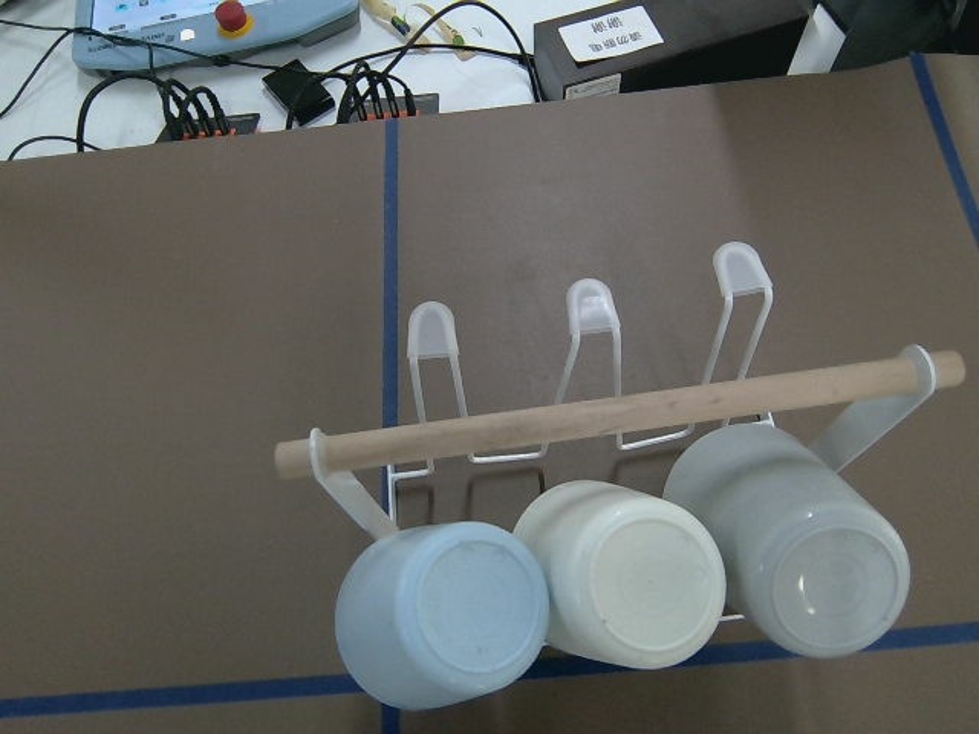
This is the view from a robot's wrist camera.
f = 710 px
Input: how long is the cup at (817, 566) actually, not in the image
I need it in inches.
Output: around 3.9 in
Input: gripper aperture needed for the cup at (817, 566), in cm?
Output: About 6.2 cm across.
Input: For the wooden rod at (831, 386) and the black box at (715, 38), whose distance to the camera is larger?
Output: Looks like the black box.
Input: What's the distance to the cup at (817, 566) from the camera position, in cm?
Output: Estimated at 23.9 cm.
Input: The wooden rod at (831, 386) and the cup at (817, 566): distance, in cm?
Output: My estimate is 6.3 cm.
